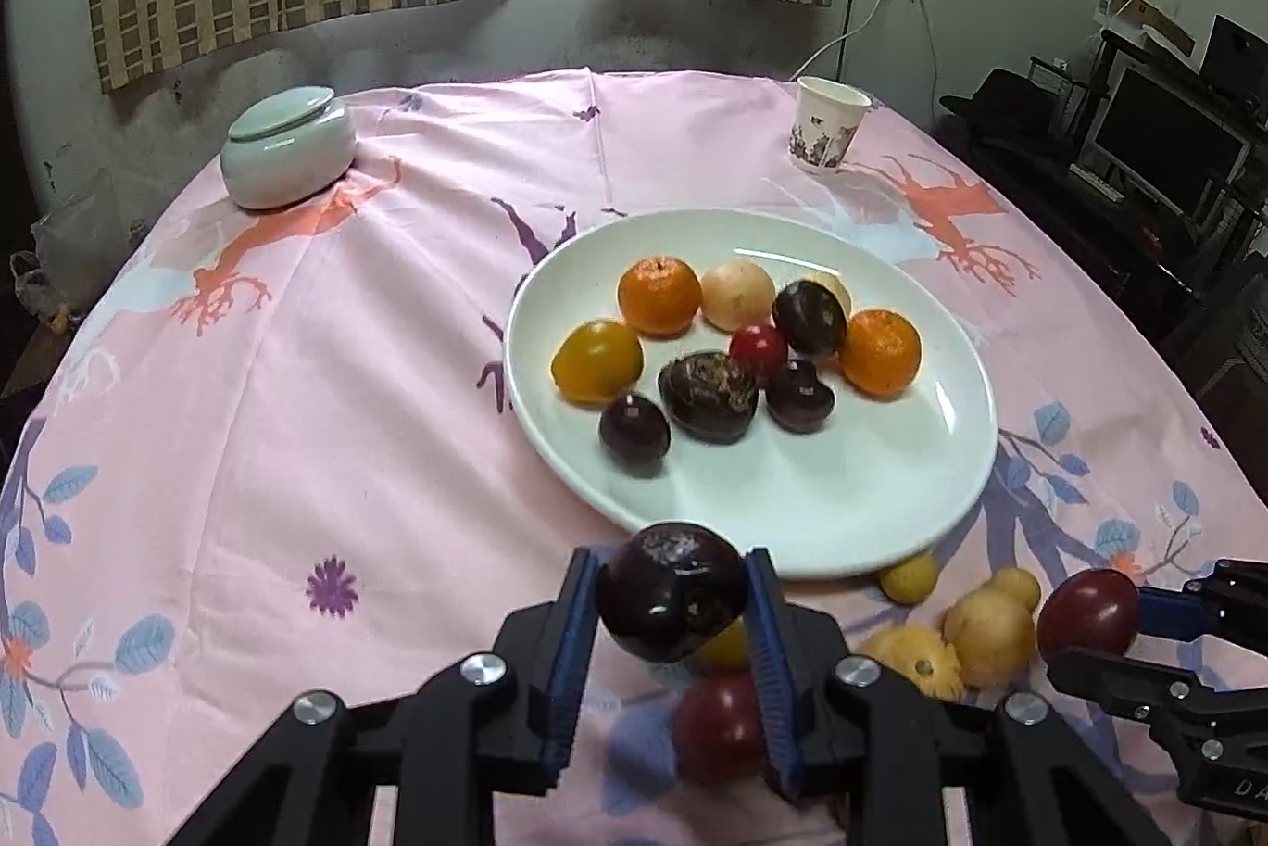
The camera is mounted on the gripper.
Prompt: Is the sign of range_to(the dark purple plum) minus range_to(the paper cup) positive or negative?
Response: negative

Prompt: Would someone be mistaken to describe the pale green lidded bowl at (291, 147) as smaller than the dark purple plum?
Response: yes

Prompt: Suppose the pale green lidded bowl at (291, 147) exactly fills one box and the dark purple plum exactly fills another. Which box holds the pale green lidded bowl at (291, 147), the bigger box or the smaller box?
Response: the bigger box

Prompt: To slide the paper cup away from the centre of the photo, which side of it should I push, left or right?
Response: left

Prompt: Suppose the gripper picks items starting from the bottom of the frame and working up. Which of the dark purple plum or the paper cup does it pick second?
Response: the paper cup

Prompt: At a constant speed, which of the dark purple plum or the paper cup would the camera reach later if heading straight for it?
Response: the paper cup

